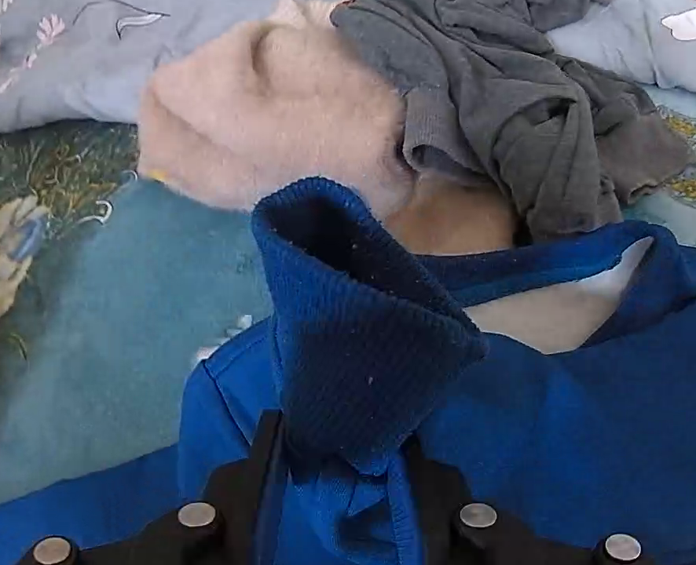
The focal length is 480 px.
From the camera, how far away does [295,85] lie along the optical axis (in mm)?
272

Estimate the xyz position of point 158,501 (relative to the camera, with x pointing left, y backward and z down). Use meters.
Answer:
(0.113, -0.252, 0.131)

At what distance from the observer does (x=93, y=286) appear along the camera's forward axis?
1.235 feet

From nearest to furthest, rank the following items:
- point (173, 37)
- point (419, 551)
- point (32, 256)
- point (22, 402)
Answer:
1. point (419, 551)
2. point (22, 402)
3. point (32, 256)
4. point (173, 37)

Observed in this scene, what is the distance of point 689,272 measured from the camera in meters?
0.228

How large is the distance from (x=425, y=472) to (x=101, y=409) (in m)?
0.292

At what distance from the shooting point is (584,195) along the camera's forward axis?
0.696ft

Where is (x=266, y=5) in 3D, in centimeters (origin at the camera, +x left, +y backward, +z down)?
(9.0, -48.3, -31.9)

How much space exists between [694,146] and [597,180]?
0.191 meters

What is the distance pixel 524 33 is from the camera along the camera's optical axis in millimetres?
323

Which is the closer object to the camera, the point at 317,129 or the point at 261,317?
the point at 317,129

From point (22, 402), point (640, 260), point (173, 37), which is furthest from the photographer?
point (173, 37)

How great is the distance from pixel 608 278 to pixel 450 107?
0.415ft

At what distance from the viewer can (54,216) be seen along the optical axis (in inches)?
17.86

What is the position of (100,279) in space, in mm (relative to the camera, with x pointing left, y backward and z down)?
(214, -379, -3)

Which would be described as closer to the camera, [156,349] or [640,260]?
[640,260]

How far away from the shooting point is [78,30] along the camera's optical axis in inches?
21.25

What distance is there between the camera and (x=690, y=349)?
0.196 meters

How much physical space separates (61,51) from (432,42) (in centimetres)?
53.4

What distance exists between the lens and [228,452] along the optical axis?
22.5 centimetres

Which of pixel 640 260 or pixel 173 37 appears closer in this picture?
pixel 640 260

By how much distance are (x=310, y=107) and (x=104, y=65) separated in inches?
15.66

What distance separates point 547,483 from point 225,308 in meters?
0.239
